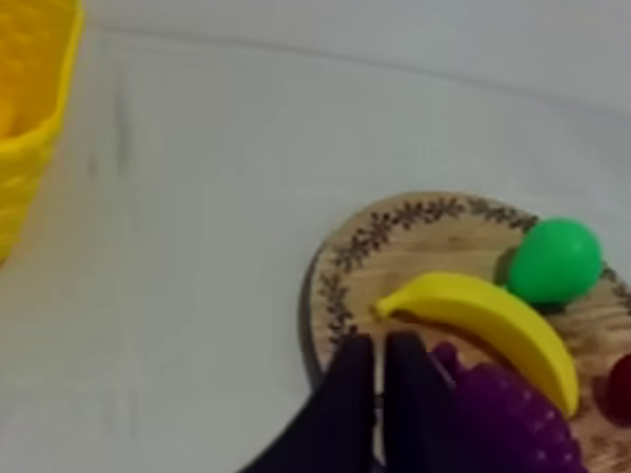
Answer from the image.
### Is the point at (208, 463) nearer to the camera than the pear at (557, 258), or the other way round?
The point at (208, 463).

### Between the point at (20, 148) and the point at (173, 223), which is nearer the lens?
The point at (20, 148).

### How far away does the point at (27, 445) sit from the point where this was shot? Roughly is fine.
345 millimetres.

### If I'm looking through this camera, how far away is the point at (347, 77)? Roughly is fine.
743 millimetres.

